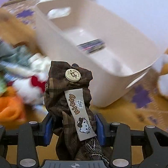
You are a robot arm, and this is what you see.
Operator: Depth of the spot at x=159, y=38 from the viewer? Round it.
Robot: Approximately 41 centimetres.
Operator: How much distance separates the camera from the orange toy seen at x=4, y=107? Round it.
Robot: 22 centimetres, roughly.
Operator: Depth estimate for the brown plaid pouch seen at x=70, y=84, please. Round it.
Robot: Roughly 12 centimetres from the viewpoint.
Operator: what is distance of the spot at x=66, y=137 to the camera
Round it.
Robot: About 11 centimetres.
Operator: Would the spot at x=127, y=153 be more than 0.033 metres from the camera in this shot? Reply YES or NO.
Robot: YES
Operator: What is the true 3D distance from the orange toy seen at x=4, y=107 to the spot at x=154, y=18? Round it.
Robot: About 43 centimetres apart.
